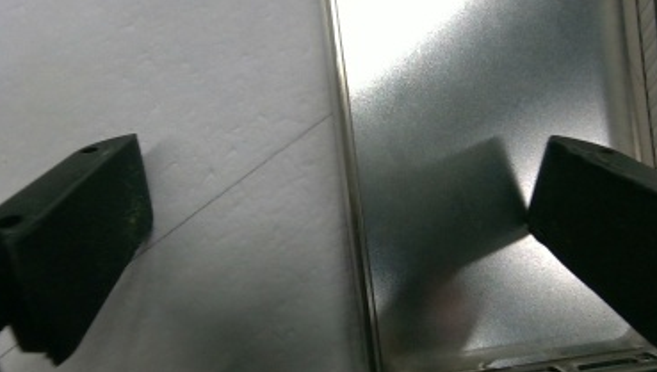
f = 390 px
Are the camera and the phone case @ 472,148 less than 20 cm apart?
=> yep
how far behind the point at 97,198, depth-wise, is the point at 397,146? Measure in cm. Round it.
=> about 4 cm
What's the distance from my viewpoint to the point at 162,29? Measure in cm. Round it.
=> about 9 cm
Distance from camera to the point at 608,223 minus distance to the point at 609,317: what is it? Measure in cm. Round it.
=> about -3 cm
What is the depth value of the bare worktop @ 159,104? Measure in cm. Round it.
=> about 9 cm
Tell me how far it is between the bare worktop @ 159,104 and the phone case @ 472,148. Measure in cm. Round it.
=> about 8 cm
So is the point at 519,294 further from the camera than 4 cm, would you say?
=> yep
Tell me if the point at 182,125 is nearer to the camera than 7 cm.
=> nope
